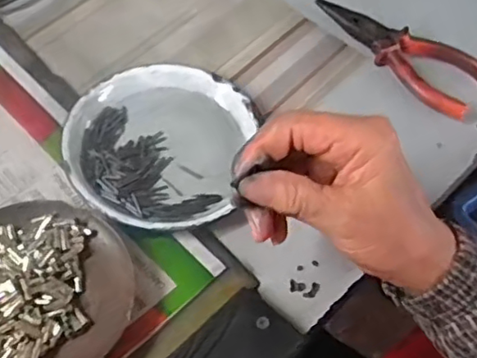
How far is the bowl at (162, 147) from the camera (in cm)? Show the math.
Edges: (63, 126), (260, 126)
Actual size ≈ 13.5 cm
Size in pixels = 260 − 63 = 197 px
Focal length ≈ 590 px
Depth = focal length × actual size / size in pixels = 590 × 13.5 / 197 = 40.4 cm
